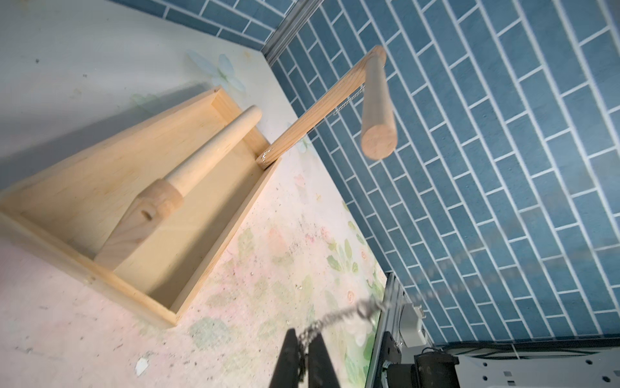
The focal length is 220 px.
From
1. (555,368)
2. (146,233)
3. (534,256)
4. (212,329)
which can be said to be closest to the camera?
(146,233)

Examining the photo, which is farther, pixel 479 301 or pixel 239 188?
pixel 479 301

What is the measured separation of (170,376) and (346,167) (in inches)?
23.15

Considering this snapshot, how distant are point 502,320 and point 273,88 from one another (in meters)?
0.86

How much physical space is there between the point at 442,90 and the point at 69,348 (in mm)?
694

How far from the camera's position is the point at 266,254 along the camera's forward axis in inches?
13.59

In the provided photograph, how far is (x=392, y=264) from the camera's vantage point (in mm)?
705

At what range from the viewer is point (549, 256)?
1.666 ft

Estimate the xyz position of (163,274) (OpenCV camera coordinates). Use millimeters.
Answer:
(-148, 66, 230)

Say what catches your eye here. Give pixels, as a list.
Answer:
- necklace [335,317]

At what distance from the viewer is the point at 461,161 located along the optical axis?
1.719 ft

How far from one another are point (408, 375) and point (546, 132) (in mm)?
532

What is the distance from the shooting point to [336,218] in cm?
56.4

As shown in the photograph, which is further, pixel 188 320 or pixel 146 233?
pixel 188 320

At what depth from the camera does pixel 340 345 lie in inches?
15.64

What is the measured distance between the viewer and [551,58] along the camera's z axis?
406 millimetres

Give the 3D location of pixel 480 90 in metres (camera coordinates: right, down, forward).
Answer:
(0.380, -0.236, 0.466)

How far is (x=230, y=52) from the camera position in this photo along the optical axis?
476 mm
